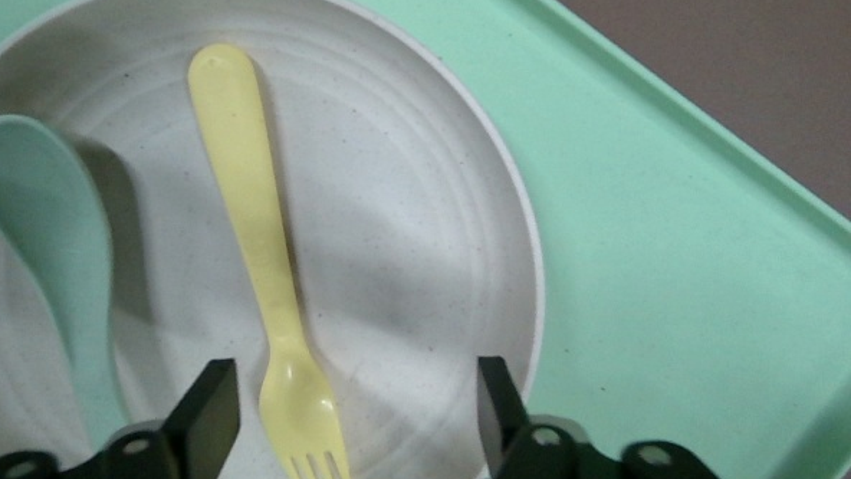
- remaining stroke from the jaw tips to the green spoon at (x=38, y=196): 0.9 cm
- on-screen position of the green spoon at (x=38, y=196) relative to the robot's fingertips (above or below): Above
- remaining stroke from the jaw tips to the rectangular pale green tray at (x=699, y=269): 3.4 cm
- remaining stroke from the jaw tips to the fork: 2.5 cm
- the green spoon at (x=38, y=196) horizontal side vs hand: Left
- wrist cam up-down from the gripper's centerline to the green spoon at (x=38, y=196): Up: 5.4 cm
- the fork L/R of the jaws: Left
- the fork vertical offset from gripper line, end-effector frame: Down: 2.6 cm
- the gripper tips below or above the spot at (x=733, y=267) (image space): Below
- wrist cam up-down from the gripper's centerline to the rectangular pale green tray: Up: 2.3 cm
